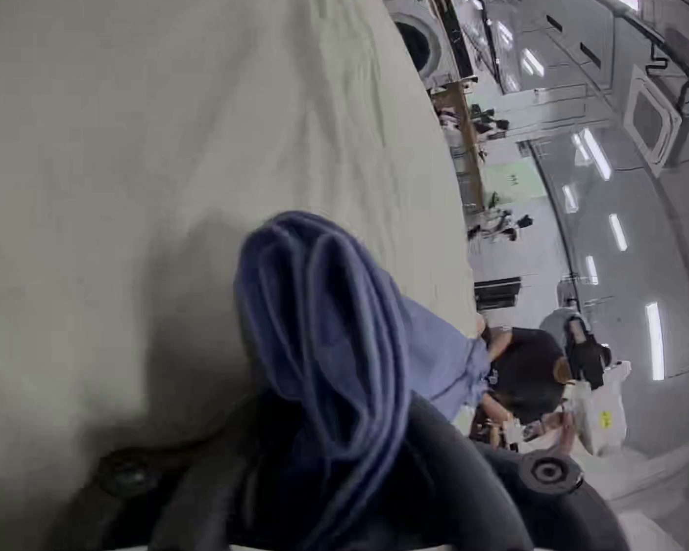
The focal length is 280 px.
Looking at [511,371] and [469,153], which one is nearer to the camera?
[511,371]

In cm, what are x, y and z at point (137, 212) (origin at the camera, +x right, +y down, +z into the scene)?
(-5.5, -1.5, 6.0)

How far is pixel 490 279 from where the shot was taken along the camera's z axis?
509.5cm

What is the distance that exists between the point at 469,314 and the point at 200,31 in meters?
1.046

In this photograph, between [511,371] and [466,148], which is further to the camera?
[466,148]

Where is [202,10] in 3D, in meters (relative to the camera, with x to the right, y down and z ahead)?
(-0.056, -0.102, 0.064)

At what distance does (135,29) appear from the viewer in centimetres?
4.5

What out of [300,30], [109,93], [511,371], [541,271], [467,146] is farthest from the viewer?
[541,271]

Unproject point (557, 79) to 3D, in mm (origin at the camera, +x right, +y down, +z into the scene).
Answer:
(5635, -4788, 4540)

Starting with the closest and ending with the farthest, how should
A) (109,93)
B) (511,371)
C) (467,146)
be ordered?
(109,93) → (511,371) → (467,146)

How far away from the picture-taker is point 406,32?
1019mm

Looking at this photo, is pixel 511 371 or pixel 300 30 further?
pixel 511 371

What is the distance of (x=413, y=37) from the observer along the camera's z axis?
3.418 ft

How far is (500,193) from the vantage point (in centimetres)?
472.9

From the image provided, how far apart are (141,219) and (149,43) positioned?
58mm

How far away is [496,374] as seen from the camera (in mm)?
1214

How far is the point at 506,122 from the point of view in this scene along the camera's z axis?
365.9 cm

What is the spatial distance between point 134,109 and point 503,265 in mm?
5947

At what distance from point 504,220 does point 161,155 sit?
15.371 ft

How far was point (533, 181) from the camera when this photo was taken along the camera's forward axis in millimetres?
4523

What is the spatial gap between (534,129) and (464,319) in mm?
7432

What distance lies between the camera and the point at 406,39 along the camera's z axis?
1063 mm

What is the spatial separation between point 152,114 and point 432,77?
1.691 m
